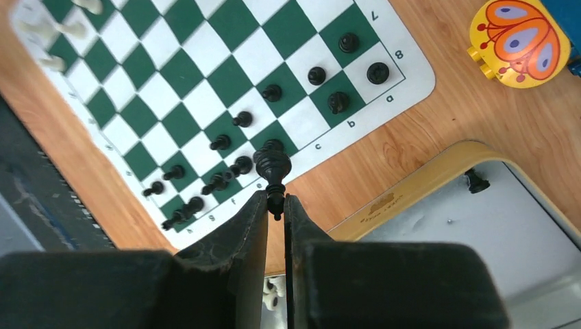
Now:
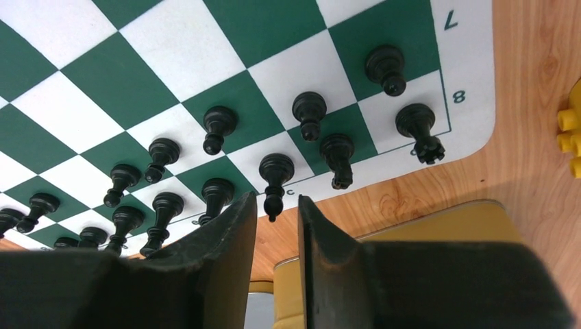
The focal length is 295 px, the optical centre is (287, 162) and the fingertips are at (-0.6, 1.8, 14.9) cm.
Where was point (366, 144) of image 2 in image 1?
[356, 98]
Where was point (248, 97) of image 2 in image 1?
[286, 77]
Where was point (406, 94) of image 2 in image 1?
[368, 58]
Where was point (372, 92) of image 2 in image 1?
[348, 61]
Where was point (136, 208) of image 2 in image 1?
[224, 174]
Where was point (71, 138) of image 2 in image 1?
[201, 119]
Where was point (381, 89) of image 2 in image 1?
[352, 58]
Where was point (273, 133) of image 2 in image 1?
[301, 99]
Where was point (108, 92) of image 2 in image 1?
[223, 86]
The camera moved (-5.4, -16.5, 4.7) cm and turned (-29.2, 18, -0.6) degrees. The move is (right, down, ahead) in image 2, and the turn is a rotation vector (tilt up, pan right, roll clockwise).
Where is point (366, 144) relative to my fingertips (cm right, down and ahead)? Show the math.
Match in image 1: (356, 98)
Lens distortion: small
With the camera's turn undone = (356, 98) rotated by (29.2, -18, 0.6) degrees = (268, -94)
Parallax in y = -94 - 144 = -238 px
Pixels from centre = -94 - 162 = -256 px
Depth = (focal length * move down - pixels from centre * move ahead) / parallax = (295 * (-16.5) - (-256) * 4.7) / (-238) = (-4867.5 - (-1203.2)) / (-238) = -3664.3 / (-238) = 15.4 cm
Right of the camera = (x - centre x) * depth / focal length = (366 - 287) * 15.4 / 295 = 4.1 cm
Down from the camera = (y - centre y) * depth / focal length = (144 - 162) * 15.4 / 295 = -0.9 cm
From the fingertips = (right, down, depth) - fingertips = (4.1, -0.9, 15.4) - (-0.6, 1.8, 14.9) = (4.7, -2.7, 0.5) cm
Between the fingers? no
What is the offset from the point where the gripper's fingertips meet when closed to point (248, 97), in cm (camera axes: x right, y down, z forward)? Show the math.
Match in image 1: (286, 77)
Lens distortion: small
With the camera's turn undone = (286, 77) rotated by (29.2, -18, 0.6) degrees = (171, -153)
Parallax in y = -153 - 97 = -250 px
Pixels from centre = -153 - 162 = -315 px
Depth = (focal length * move down - pixels from centre * move ahead) / parallax = (295 * (-16.5) - (-315) * 4.7) / (-250) = (-4867.5 - (-1480.5)) / (-250) = -3387 / (-250) = 13.5 cm
Right of the camera = (x - centre x) * depth / focal length = (248 - 287) * 13.5 / 295 = -1.8 cm
Down from the camera = (y - centre y) * depth / focal length = (97 - 162) * 13.5 / 295 = -3.0 cm
From the fingertips = (right, down, depth) - fingertips = (-1.8, -3.0, 13.5) - (-0.6, 1.8, 14.9) = (-1.2, -4.8, -1.4) cm
Between the fingers? no
